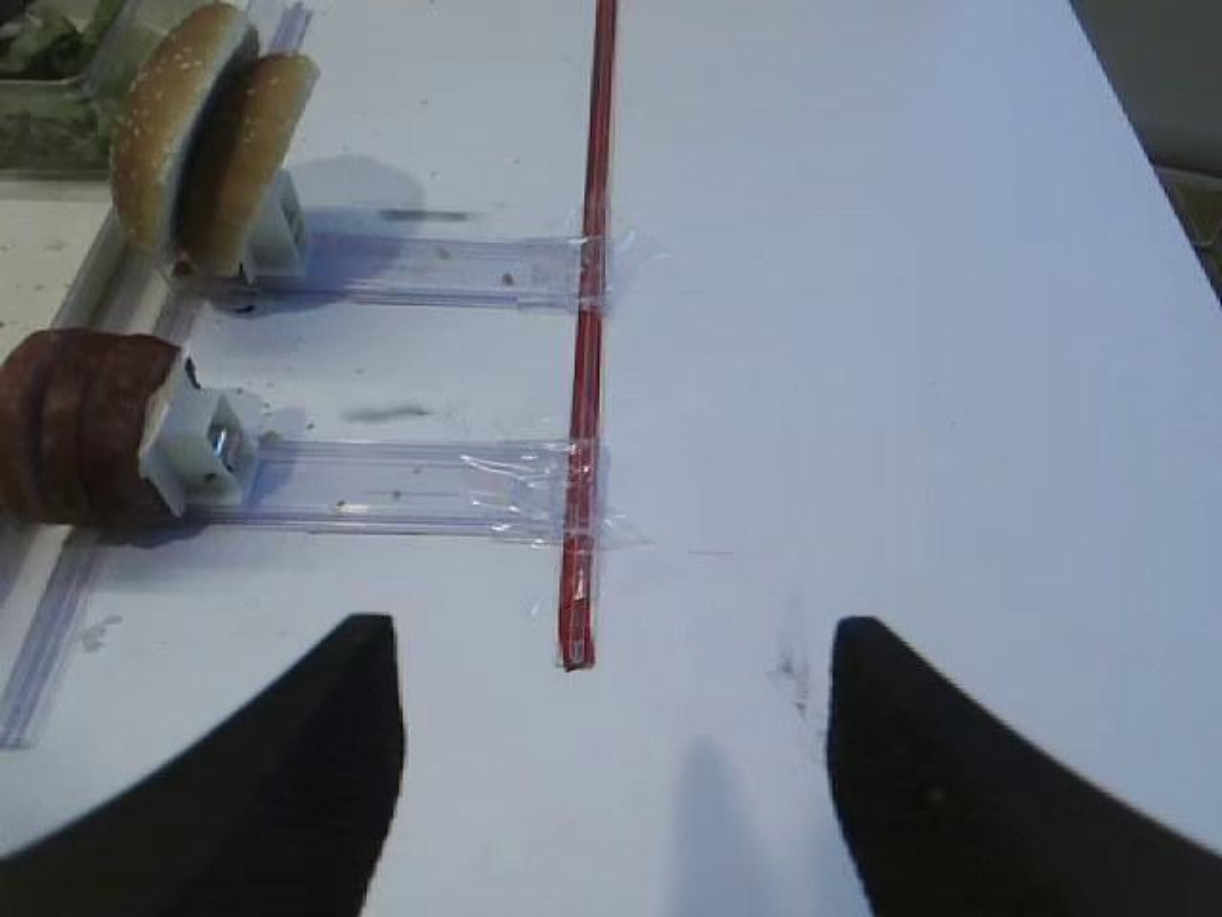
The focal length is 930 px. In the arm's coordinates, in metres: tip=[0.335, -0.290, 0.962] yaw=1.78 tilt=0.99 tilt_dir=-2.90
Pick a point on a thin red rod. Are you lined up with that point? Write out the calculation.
Thin red rod: at (587, 325)
Where the gripper would land if lowered vertically: (638, 900)
Error right in the image ≈ -0.019 m
Error up in the image ≈ 0.214 m
Image right, in the arm's axes = (cos(yaw), sin(yaw)) = (cos(1.78), sin(1.78)) = (-0.208, 0.978)
Image up, in the arm's axes = (-sin(yaw), cos(yaw)) = (-0.978, -0.208)
Move = error right × image right + error up × image up = -0.019 × (-0.208, 0.978) + 0.214 × (-0.978, -0.208) = (-0.205, -0.063) m
Target = tip + move = (0.335, -0.290) + (-0.205, -0.063) = (0.130, -0.353) m
Length of the move = √((-0.205)² + (-0.063)²) = 0.214 m
Lined up (within 0.02 m)? 0.214 ≥ 0.02, so no
